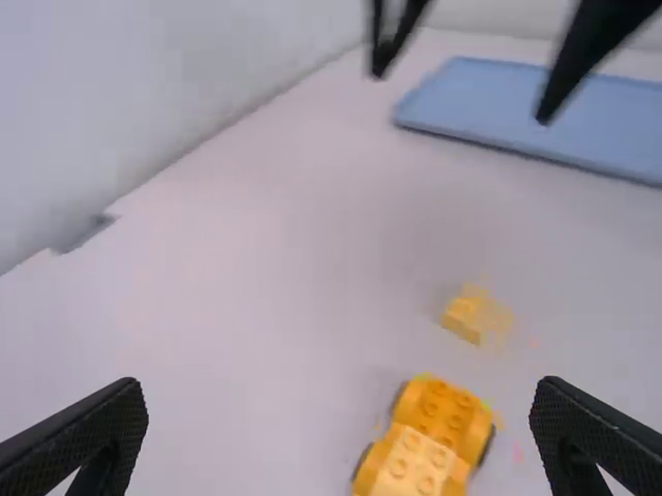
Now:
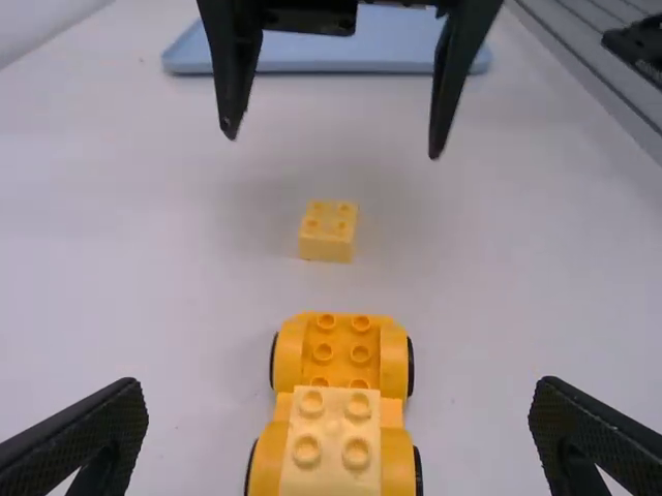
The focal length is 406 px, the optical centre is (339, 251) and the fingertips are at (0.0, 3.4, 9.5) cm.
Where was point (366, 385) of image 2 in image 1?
[451, 445]
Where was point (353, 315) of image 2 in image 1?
[461, 391]
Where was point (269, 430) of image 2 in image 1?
[380, 442]
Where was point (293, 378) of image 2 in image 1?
[406, 417]
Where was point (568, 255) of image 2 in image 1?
out of view
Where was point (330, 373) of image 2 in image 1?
[431, 425]
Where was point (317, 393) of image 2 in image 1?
[417, 436]
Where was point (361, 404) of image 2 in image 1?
[441, 457]
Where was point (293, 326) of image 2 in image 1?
[418, 381]
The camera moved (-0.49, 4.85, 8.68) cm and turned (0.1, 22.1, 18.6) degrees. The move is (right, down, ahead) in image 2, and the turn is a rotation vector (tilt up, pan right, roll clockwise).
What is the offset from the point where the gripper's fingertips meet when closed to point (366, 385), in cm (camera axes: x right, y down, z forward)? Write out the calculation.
Match in image 1: (451, 445)
Lens distortion: small
Corrected for the turn = (451, 445) rotated by (-0.1, -22.1, -18.6) degrees = (347, 416)
Disparity in y = 416 − 385 = 31 px
Pixels from centre = 416 − 251 = 165 px
Depth = (focal length × move down − pixels from centre × move ahead) ÷ disparity = (406 × 4.85 − 165 × 8.68) ÷ 31 = (1969.1 − 1432.2) ÷ 31 = 536.9 ÷ 31 = 17.3 cm
Right of the camera = (x − centre x) × depth ÷ focal length = (366 − 339) × 17.3 ÷ 406 = 1.2 cm
Down from the camera = (y − centre y) × depth ÷ focal length = (385 − 251) × 17.3 ÷ 406 = 5.7 cm
Offset = (right, down, depth) − fingertips = (1.2, 5.7, 17.3) − (0.0, 3.4, 9.5) = (1.2, 2.3, 7.8) cm
Would the fingertips close on that exact spot? no
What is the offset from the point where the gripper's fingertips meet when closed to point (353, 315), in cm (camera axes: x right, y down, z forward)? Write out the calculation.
Match in image 1: (461, 391)
Lens distortion: small
Corrected for the turn = (461, 391) rotated by (-0.1, -22.1, -18.6) degrees = (339, 365)
Disparity in y = 365 − 315 = 50 px
Pixels from centre = 365 − 251 = 114 px
Depth = (focal length × move down − pixels from centre × move ahead) ÷ disparity = (406 × 4.85 − 114 × 8.68) ÷ 50 = (1969.1 − 989.52) ÷ 50 = 979.58 ÷ 50 = 19.6 cm
Right of the camera = (x − centre x) × depth ÷ focal length = (353 − 339) × 19.6 ÷ 406 = 0.7 cm
Down from the camera = (y − centre y) × depth ÷ focal length = (315 − 251) × 19.6 ÷ 406 = 3.1 cm
Offset = (right, down, depth) − fingertips = (0.7, 3.1, 19.6) − (0.0, 3.4, 9.5) = (0.7, -0.3, 10.1) cm
Would the fingertips close on that exact spot? no
